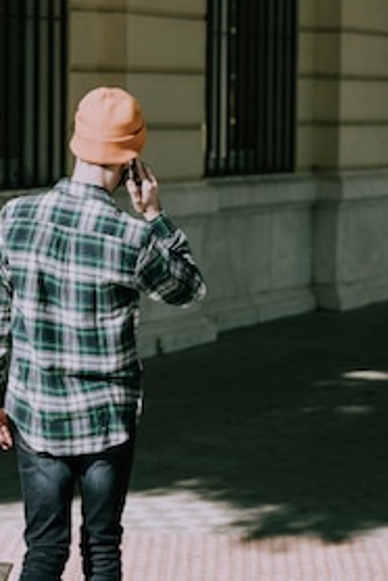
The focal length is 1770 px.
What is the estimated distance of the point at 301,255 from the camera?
1550 centimetres

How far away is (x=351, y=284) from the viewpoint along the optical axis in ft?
52.1

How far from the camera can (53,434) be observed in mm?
5164

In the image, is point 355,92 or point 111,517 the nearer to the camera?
point 111,517

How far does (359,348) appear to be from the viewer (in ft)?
44.2

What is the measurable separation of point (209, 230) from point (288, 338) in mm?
1062

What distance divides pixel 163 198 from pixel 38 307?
7820 millimetres

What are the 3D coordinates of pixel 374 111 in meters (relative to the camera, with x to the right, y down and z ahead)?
(1.67, -1.66, 16.32)

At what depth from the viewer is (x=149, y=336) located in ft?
42.1

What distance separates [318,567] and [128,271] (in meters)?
2.48

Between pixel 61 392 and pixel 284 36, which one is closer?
pixel 61 392

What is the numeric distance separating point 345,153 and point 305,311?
1.51 metres

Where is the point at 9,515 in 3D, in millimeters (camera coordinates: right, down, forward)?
(-832, 1014, 8012)

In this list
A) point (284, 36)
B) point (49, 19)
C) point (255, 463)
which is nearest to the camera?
point (255, 463)

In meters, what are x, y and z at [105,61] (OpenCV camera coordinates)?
(-0.64, -1.65, 12.67)

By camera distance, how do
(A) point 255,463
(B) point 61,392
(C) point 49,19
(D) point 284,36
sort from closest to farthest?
(B) point 61,392 < (A) point 255,463 < (C) point 49,19 < (D) point 284,36

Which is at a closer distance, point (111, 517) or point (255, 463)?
point (111, 517)

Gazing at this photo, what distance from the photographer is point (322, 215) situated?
51.5 feet

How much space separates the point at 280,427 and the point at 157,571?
3.16 metres

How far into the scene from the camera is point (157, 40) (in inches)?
508

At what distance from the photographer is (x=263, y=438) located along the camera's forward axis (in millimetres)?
9887

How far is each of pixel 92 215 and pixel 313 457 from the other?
4511 mm

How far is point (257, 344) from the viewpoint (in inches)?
534
